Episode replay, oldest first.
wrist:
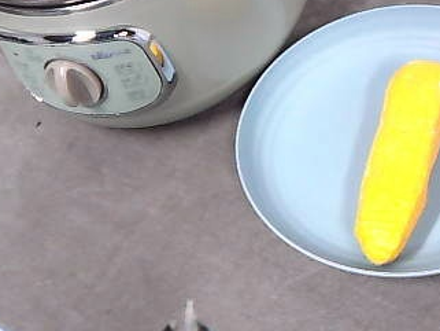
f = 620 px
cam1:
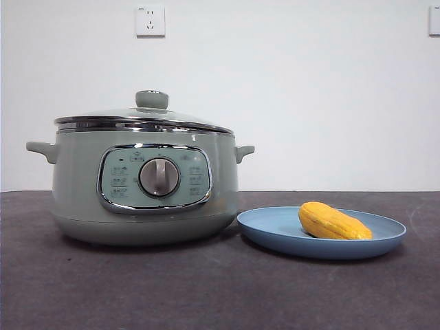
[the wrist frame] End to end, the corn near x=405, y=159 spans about 5.2 inches.
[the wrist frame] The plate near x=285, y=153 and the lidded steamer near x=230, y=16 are 3.9 inches apart.
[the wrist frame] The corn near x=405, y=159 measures 1.4 inches across.
